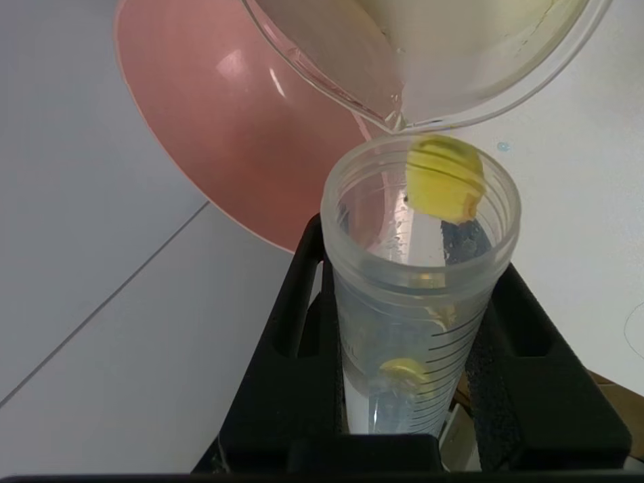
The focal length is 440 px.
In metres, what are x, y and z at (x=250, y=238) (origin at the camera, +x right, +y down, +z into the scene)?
(-0.083, -0.003, 0.527)

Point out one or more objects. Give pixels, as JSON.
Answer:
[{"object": "tube", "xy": [414, 316]}]

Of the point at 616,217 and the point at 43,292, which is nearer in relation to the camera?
the point at 616,217

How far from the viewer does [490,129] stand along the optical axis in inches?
8.38

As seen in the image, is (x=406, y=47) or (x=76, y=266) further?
(x=76, y=266)

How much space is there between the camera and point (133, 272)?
383 mm

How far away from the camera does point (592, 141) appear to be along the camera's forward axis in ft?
0.606

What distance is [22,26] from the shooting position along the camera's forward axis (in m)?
0.234

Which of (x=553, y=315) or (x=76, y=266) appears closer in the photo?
(x=553, y=315)

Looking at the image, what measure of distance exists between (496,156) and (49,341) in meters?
0.334

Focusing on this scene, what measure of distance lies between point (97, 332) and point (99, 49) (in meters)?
0.222

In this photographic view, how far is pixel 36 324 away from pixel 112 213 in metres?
0.091

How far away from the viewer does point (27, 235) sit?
287 millimetres

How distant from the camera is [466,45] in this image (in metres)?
0.189

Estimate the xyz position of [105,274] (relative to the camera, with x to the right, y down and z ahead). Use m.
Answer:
(-0.168, 0.026, 0.355)

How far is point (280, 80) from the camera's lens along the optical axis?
25.3cm

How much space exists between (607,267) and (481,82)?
0.127 metres

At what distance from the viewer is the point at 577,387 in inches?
2.65
